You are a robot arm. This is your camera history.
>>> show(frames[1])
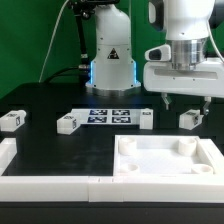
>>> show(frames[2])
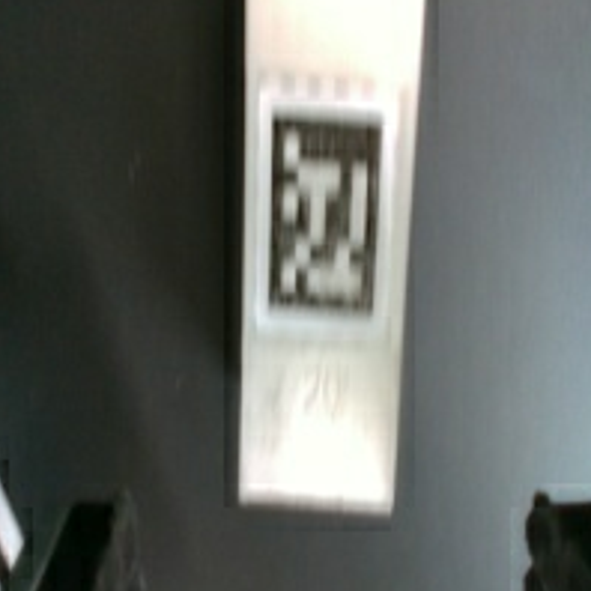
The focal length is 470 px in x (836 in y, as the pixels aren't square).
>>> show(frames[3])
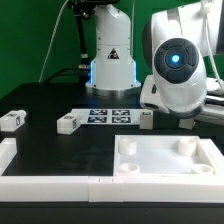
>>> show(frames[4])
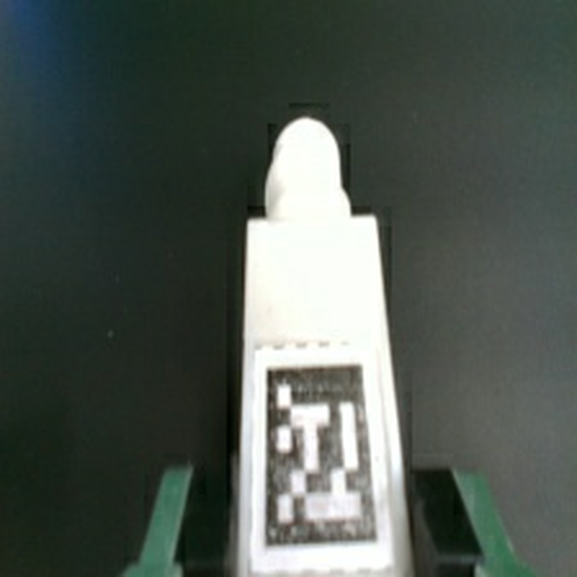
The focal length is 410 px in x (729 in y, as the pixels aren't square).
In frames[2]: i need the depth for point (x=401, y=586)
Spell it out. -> Thirteen centimetres.
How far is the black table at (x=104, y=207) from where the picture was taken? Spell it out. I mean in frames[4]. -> Fifteen centimetres.
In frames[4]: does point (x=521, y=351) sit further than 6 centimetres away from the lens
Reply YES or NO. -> YES.
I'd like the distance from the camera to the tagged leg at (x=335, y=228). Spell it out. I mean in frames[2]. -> Nine centimetres.
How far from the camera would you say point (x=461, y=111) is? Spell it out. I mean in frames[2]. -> Eleven centimetres.
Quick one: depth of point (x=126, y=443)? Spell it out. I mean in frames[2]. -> Twelve centimetres.
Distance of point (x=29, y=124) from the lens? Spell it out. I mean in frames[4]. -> Seventeen centimetres.
